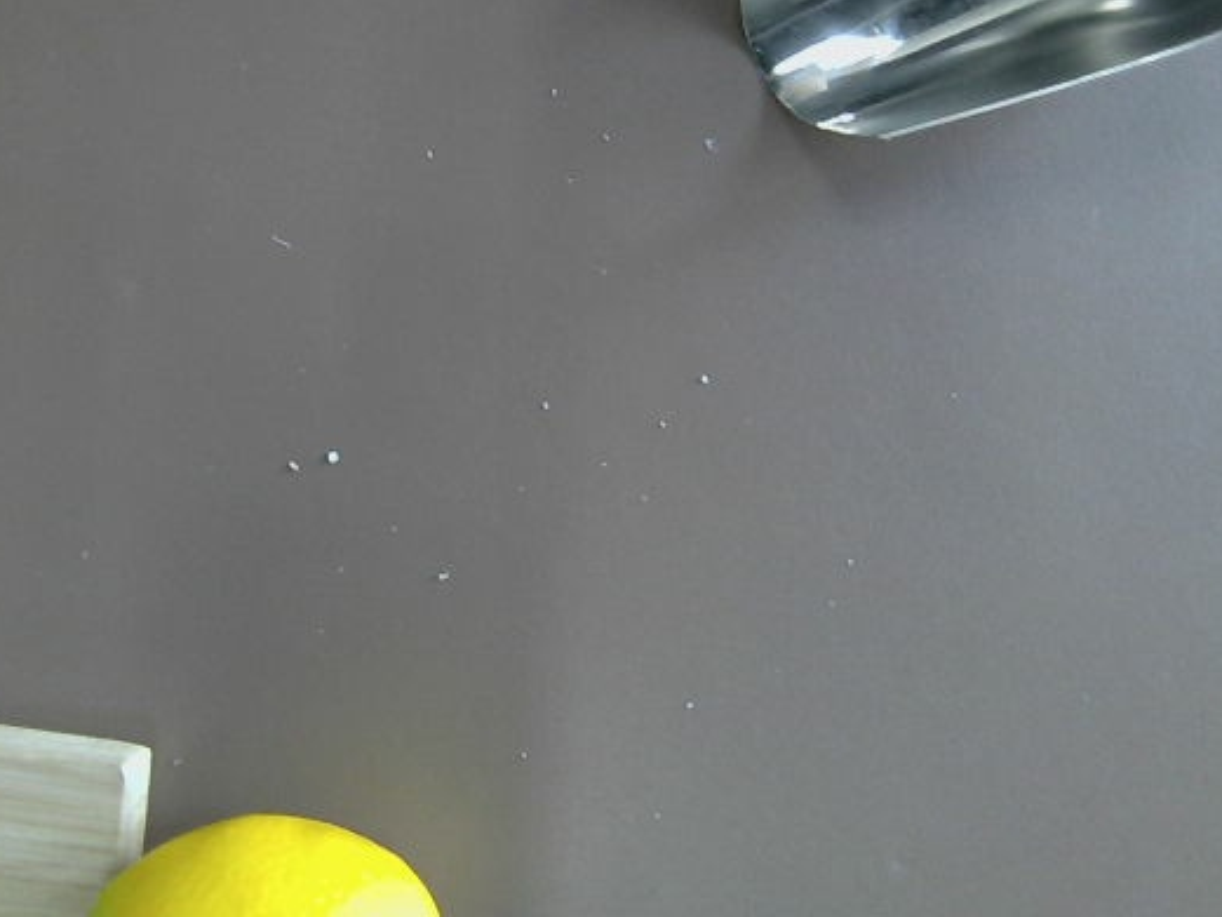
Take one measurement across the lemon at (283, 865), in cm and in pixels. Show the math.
True span ≈ 6.8 cm
Edges: (132, 865), (410, 865)
Apparent span = 410 − 132 = 278 px
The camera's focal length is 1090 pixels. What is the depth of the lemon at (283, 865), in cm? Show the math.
Depth = focal length × true span / apparent span = 1090 × 6.8 / 278 = 26.7 cm
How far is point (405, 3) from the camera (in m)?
0.299
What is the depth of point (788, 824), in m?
0.292
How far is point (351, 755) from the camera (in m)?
0.300
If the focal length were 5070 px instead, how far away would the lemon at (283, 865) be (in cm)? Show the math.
Depth = focal length × true span / apparent span = 5070 × 6.8 / 278 = 124.0 cm
